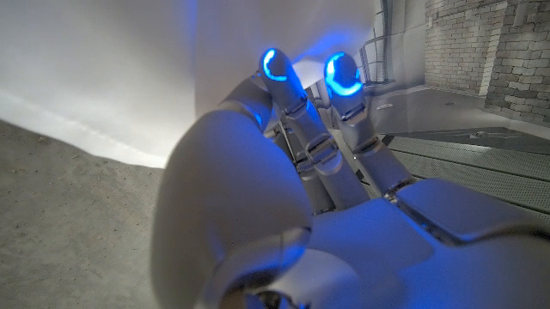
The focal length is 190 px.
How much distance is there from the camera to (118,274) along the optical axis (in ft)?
2.545

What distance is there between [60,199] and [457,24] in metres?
1.241

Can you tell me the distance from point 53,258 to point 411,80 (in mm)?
1312

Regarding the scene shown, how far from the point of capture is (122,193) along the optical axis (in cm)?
73.0

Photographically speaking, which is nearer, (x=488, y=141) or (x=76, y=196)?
(x=488, y=141)

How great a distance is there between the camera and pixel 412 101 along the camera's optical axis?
61.1cm

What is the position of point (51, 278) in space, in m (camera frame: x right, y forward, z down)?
(-0.801, 0.682, 0.377)

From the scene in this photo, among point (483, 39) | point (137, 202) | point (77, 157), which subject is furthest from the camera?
point (137, 202)

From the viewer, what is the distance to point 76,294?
2.382 feet

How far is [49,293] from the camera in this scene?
688mm

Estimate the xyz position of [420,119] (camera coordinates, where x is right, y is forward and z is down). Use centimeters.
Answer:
(47.7, 62.8, -13.4)

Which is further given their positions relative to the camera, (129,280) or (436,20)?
(129,280)

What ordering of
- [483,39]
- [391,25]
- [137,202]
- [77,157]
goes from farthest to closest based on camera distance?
[137,202] → [77,157] → [391,25] → [483,39]

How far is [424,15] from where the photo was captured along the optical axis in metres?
0.455

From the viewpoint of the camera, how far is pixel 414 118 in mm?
637

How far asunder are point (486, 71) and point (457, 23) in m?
0.127

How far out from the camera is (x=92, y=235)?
713 millimetres

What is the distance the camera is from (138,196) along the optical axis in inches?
29.80

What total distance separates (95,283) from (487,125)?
1.399 metres

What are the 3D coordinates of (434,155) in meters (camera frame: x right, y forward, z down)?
(0.626, 0.752, -0.030)

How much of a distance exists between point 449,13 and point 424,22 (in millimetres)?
47

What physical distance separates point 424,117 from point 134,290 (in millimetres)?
1277

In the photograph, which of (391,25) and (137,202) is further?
(137,202)
